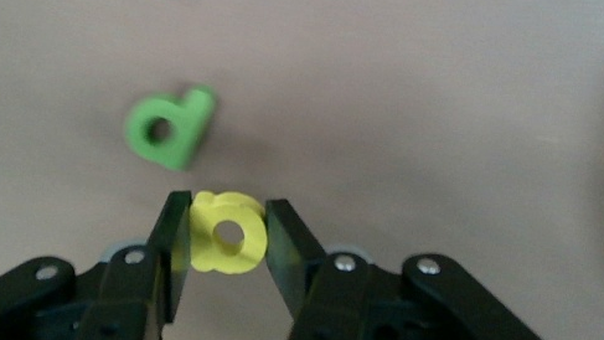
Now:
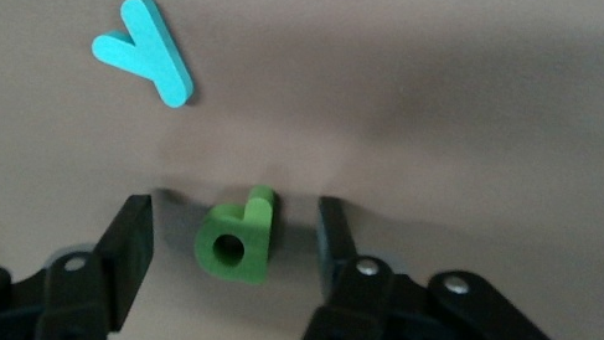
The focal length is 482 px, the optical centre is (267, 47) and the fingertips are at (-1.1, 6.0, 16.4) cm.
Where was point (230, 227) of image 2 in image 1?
[168, 112]
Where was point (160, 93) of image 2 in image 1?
out of view
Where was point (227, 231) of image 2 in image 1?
[164, 115]
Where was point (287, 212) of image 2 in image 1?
[222, 114]
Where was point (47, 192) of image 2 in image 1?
out of view
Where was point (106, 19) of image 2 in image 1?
out of view
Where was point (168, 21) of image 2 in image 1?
out of view
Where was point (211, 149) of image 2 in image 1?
[172, 38]
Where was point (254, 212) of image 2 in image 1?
[194, 107]
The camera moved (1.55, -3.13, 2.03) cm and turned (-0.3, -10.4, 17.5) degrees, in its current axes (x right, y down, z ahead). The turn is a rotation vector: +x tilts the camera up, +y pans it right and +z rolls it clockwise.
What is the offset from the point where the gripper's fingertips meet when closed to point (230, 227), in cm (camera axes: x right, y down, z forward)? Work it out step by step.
Same point in image 1: (168, 112)
Lens distortion: small
With the camera's turn undone = (168, 112) rotated by (0.3, 10.4, -17.5) degrees = (279, 122)
Disparity in y = 122 − 227 = -105 px
Pixels from centre = 122 − 47 = 75 px
Depth = (focal length × move down − pixels from centre × move ahead) ÷ disparity = (482 × (-3.13) − 75 × 2.03) ÷ (-105) = (-1508.66 − 152.25) ÷ (-105) = -1660.91 ÷ (-105) = 15.8 cm
Right of the camera = (x − centre x) × depth ÷ focal length = (230 − 267) × 15.8 ÷ 482 = -1.2 cm
Down from the camera = (y − centre y) × depth ÷ focal length = (227 − 47) × 15.8 ÷ 482 = 5.9 cm
From the fingertips = (right, down, depth) − fingertips = (-1.2, 5.9, 15.8) − (-1.1, 6.0, 16.4) = (-0.1, -0.1, -0.6) cm
Between the fingers? yes
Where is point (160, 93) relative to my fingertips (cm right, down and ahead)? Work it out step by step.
Same point in image 1: out of view, so can't triangulate
Depth ≈ 14.5 cm
Right of the camera = (x − centre x) × depth ÷ focal length = (160 − 267) × 14.5 ÷ 482 = -3.2 cm
Down from the camera = (y − centre y) × depth ÷ focal length = (93 − 47) × 14.5 ÷ 482 = 1.4 cm
From the fingertips = (right, down, depth) − fingertips = (-3.2, 1.4, 14.5) − (-1.1, 6.0, 16.4) = (-2.1, -4.6, -1.9) cm
Between the fingers? no
